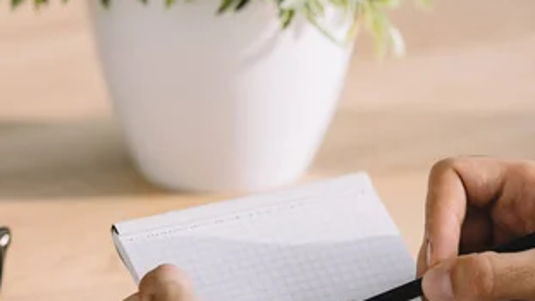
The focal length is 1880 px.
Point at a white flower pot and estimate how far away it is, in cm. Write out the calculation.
Pixel: (219, 88)
Edges: (98, 43), (325, 126)
Apparent size = sqrt((325 - 98)**2 + (126 - 43)**2) = 242 px
Actual size ~ 11.9 cm
Depth = focal length * actual size / apparent size = 1880 * 11.9 / 242 = 92.4 cm
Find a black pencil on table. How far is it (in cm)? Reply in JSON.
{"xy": [510, 248], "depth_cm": 81.9}
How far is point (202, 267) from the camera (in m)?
0.843
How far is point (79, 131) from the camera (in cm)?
102.9
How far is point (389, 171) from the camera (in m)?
0.994
